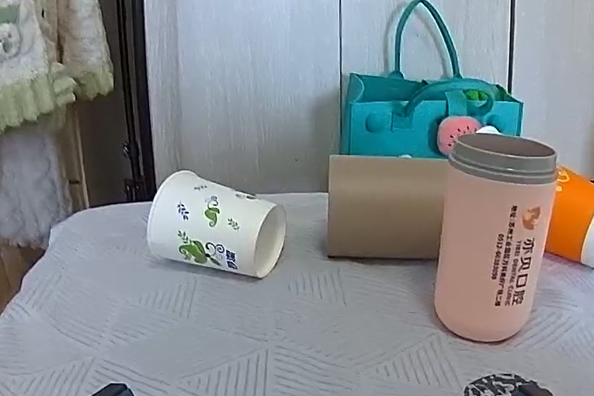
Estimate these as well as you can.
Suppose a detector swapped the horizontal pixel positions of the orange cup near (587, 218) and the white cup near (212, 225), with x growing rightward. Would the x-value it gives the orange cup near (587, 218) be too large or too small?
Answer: too small
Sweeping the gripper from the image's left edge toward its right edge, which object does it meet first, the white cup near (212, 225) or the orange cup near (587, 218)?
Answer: the white cup
